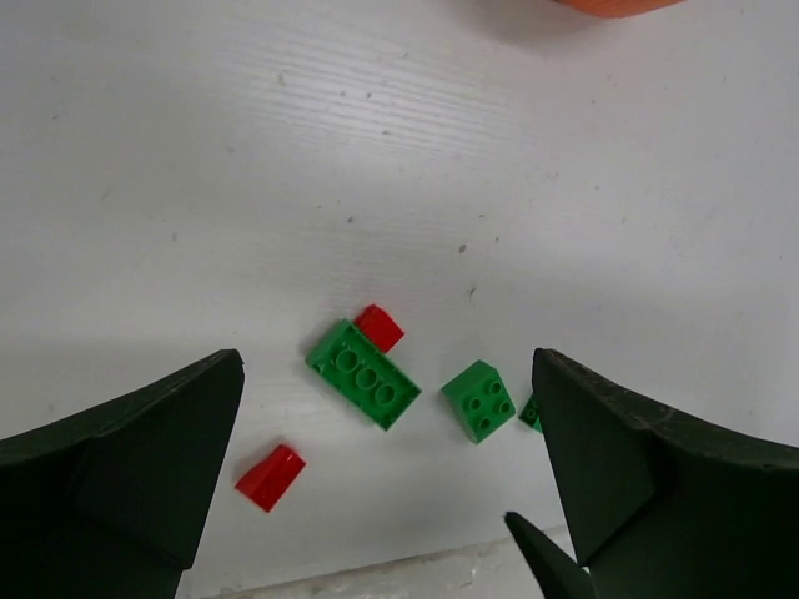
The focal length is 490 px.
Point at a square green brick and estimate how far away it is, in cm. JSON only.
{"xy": [478, 398], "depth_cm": 29.0}
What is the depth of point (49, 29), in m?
0.189
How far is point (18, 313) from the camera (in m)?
0.205
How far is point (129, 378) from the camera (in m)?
0.229
